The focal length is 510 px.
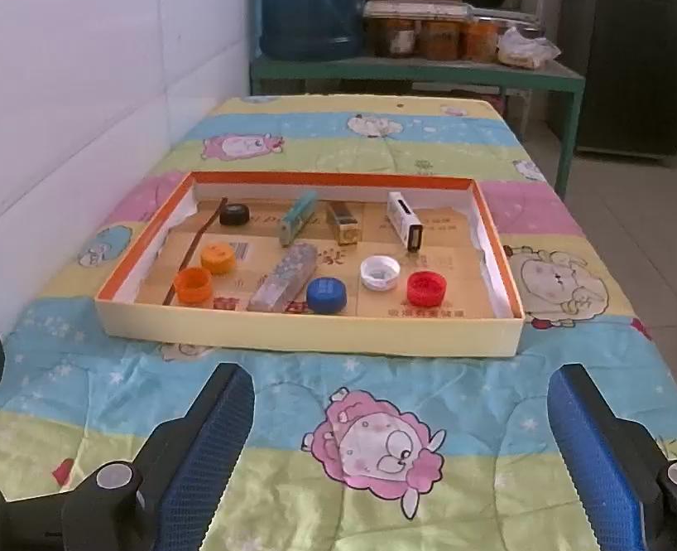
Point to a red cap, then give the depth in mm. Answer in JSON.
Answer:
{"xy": [427, 287], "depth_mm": 397}

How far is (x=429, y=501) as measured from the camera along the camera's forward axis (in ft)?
0.81

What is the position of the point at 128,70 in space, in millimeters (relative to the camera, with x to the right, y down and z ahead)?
(-261, -239, 548)

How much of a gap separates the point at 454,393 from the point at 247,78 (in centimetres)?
100.6

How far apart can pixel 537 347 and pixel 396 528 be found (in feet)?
0.56

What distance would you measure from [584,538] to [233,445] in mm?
211

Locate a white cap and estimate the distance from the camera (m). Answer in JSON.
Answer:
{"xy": [379, 272], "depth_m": 0.412}

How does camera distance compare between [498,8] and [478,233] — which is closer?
[478,233]

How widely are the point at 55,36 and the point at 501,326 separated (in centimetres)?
45.8

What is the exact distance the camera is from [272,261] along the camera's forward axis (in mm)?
426

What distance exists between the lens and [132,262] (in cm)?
39.6

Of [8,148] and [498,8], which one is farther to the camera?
[498,8]

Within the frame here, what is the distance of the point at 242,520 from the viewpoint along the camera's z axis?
24.0 centimetres

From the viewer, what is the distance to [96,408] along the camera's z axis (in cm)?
29.8

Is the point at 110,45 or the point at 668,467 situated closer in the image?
the point at 668,467

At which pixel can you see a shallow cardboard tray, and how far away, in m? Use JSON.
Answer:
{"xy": [307, 330], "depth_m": 0.330}

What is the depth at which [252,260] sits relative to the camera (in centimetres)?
42.9

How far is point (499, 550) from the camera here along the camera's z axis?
21.9 cm

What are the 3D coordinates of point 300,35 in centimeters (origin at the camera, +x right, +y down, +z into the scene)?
(-10.4, -56.6, 112.3)

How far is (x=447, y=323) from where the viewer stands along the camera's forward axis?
0.32 metres
